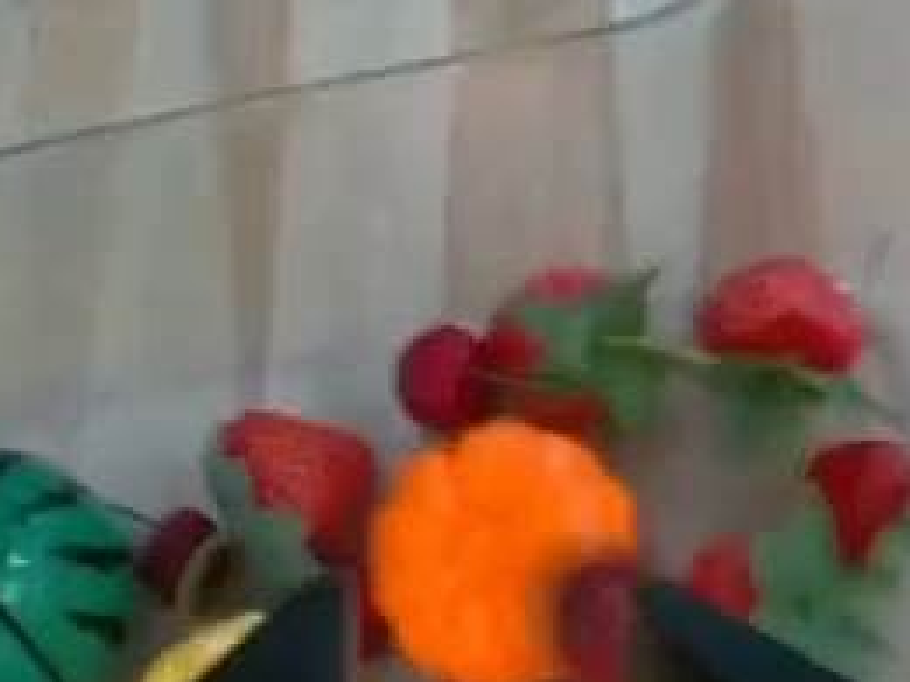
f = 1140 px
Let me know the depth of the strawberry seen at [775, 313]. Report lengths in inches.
Roughly 8.7in.

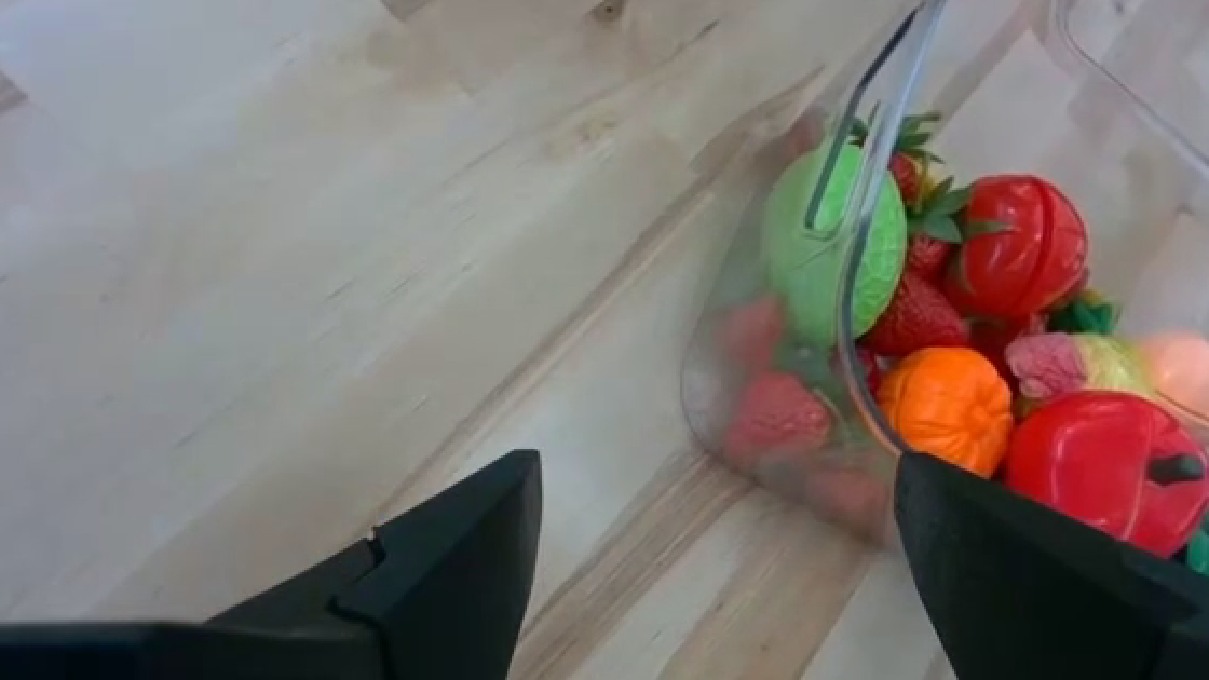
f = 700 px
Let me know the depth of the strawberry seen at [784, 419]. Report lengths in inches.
Roughly 8.8in.

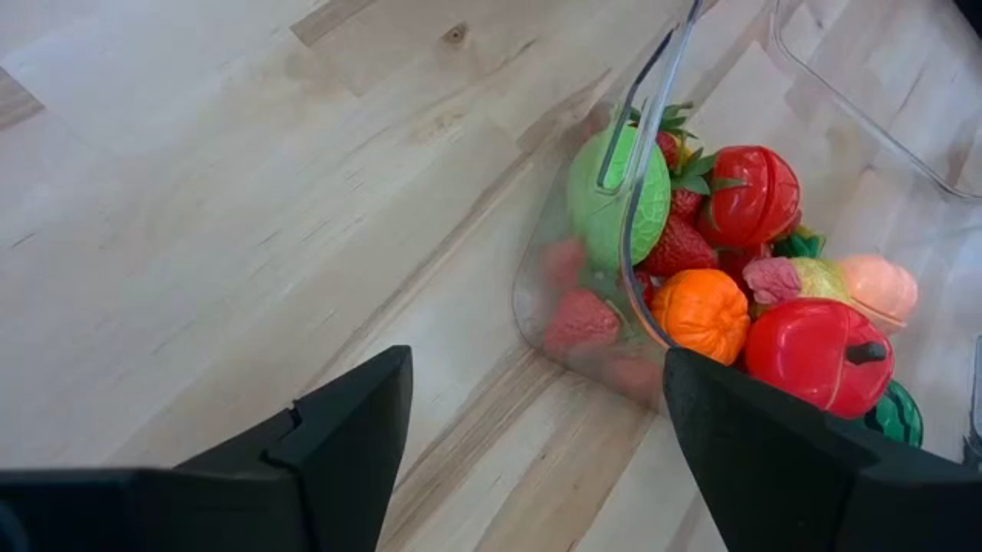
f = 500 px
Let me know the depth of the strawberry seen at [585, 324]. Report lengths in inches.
Roughly 8.8in.

